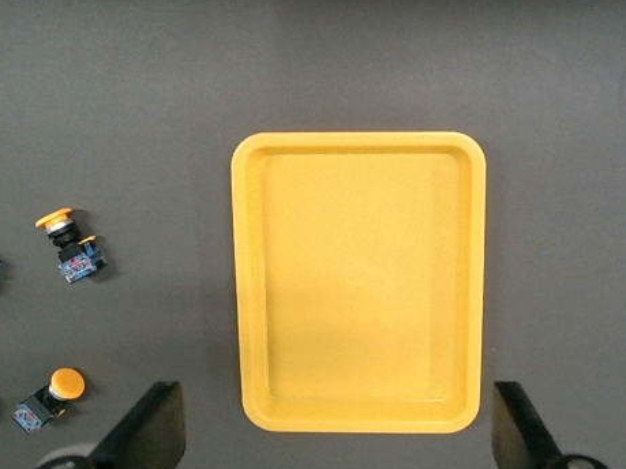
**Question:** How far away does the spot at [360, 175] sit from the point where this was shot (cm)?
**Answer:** 57.3cm

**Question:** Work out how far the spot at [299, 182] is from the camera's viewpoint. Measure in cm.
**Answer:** 58.4cm

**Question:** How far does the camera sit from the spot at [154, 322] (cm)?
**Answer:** 64.0cm

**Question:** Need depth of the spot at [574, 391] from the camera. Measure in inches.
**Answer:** 23.1in

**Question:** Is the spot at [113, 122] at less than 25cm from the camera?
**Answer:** Nope

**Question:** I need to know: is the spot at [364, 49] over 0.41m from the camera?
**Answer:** Yep

